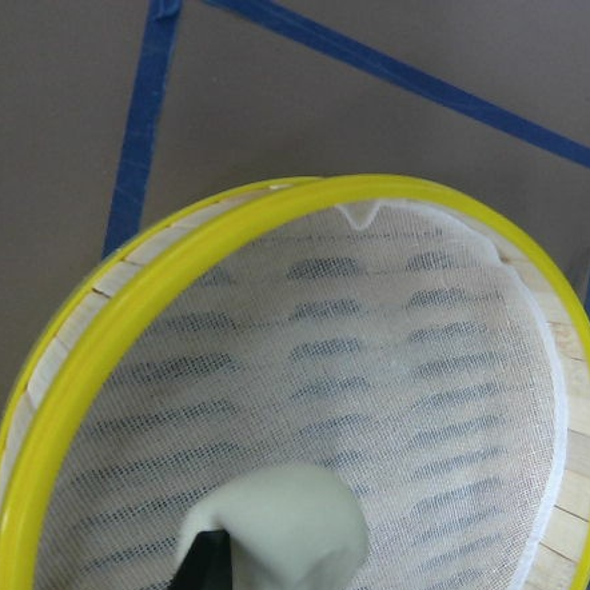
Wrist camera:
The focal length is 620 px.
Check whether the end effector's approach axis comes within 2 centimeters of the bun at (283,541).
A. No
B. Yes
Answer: A.
